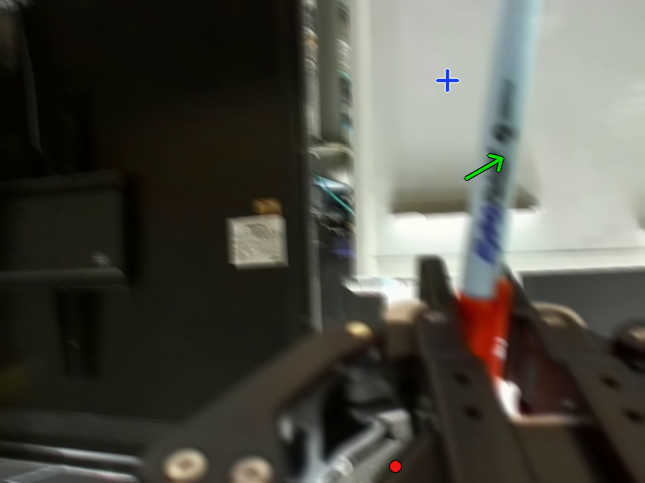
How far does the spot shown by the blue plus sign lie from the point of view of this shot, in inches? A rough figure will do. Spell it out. Forty-three inches.
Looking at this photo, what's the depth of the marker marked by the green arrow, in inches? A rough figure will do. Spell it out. Five inches.
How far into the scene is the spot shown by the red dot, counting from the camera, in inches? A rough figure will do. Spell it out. Three inches.
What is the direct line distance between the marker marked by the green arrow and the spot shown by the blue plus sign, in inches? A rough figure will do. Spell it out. Forty-one inches.
